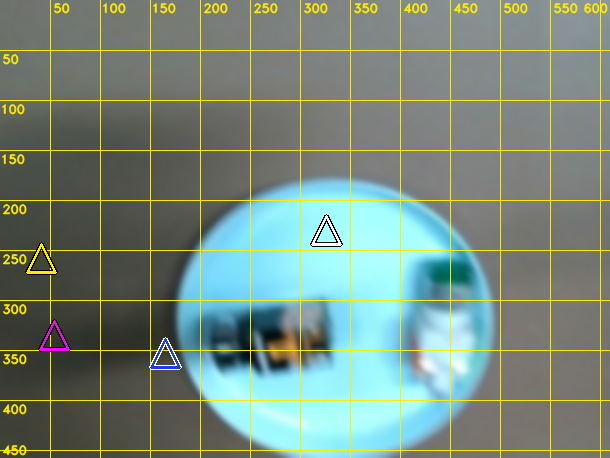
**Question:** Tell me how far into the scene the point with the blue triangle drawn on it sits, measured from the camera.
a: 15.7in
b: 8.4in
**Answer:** a

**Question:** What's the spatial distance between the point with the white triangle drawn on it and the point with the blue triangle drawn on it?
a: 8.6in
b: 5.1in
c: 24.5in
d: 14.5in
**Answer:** b

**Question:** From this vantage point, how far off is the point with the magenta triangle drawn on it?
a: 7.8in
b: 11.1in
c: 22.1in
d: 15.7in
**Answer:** d

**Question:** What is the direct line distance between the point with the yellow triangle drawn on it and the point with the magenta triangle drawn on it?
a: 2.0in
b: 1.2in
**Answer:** a

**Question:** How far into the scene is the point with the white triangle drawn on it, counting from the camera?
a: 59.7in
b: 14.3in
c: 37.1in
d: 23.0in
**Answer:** b

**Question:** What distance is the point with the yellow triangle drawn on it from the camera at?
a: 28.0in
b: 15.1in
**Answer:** b

